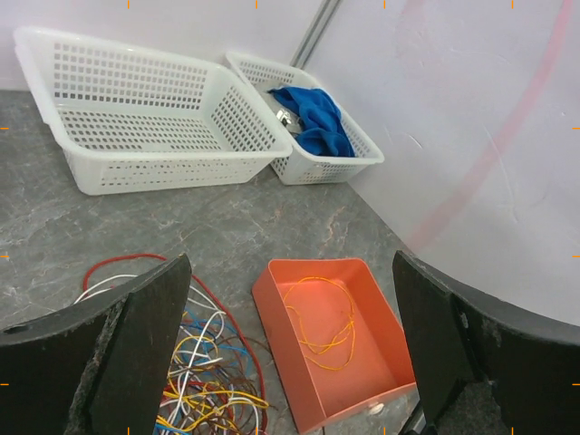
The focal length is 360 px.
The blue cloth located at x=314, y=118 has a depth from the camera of 28.1 inches.
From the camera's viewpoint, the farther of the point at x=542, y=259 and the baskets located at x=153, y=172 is the point at x=542, y=259.
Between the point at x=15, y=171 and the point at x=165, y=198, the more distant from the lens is the point at x=165, y=198.
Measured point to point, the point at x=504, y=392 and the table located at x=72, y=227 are 18.5 inches apart.
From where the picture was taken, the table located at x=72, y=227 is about 16.7 inches away.
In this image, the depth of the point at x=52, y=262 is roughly 15.1 inches.
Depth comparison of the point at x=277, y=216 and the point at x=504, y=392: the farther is the point at x=277, y=216.
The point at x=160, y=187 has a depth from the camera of 20.4 inches.
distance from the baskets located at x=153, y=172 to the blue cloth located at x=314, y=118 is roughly 14.2 inches
